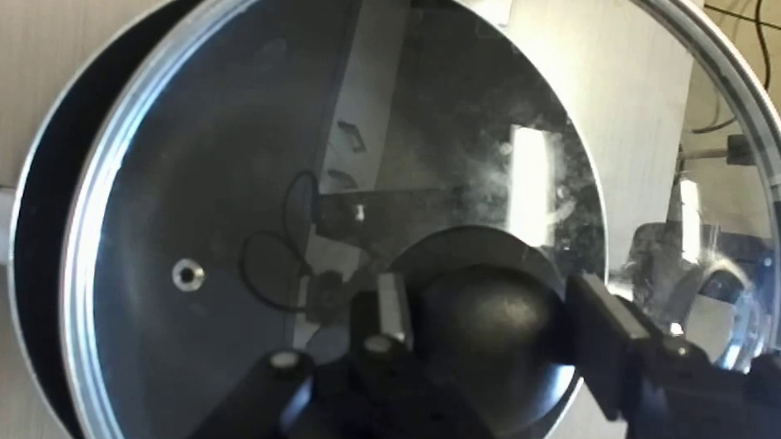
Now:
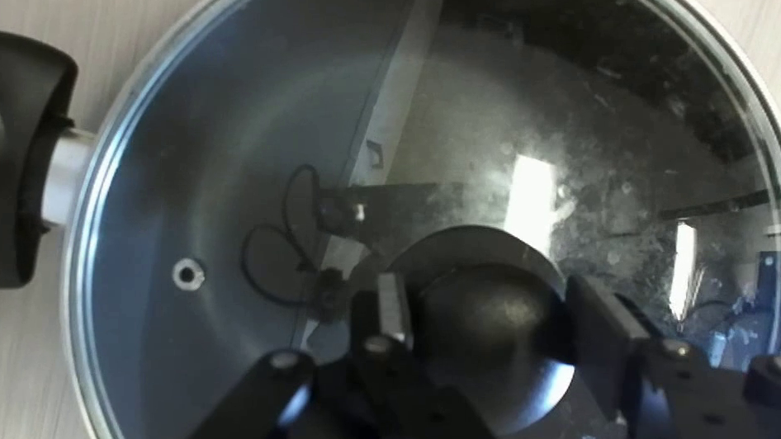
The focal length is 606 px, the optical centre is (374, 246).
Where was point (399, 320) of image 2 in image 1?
on the gripper
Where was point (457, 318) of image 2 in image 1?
moved
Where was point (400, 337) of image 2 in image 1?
on the gripper
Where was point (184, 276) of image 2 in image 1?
moved
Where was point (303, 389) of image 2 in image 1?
on the gripper
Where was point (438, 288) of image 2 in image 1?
moved
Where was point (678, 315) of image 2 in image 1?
hidden
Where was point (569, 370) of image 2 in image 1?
moved
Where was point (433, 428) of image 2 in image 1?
on the gripper
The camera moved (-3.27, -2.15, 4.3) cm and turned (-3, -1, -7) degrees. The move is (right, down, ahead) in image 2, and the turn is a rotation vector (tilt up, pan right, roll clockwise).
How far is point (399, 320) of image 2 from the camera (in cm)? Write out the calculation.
Match in image 1: it moves with the camera, so can't triangulate
Estimated depth ~ 13.7 cm
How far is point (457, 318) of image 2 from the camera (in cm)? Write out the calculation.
Match in image 1: it moved, so can't triangulate
Estimated depth ~ 15.7 cm
